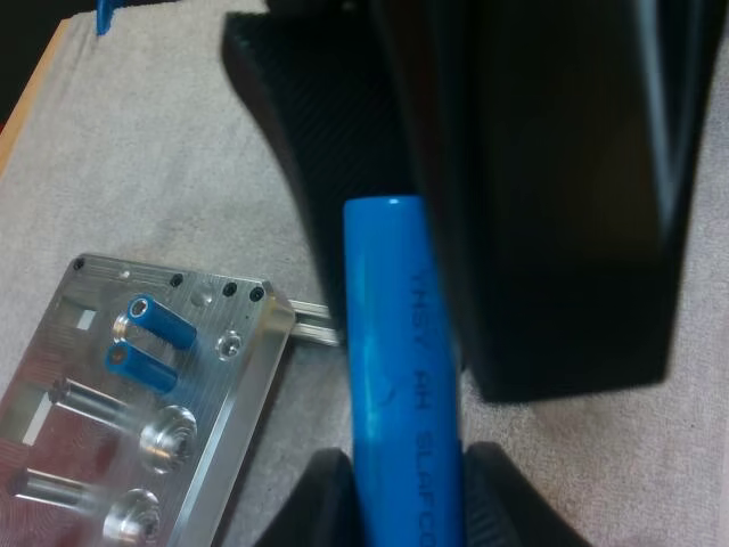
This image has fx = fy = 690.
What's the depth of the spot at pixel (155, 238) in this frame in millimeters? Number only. 567
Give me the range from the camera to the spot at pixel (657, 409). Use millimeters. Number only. 374
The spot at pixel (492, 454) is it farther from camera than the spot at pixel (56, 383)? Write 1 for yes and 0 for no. 0
